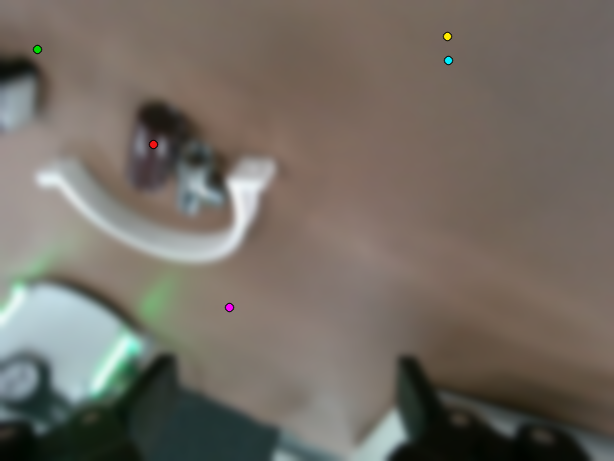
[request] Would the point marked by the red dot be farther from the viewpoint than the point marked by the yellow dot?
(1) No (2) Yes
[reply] (2)
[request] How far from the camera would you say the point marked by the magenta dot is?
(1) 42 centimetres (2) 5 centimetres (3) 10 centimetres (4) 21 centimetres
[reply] (1)
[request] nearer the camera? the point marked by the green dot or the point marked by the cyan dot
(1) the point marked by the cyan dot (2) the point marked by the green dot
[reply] (1)
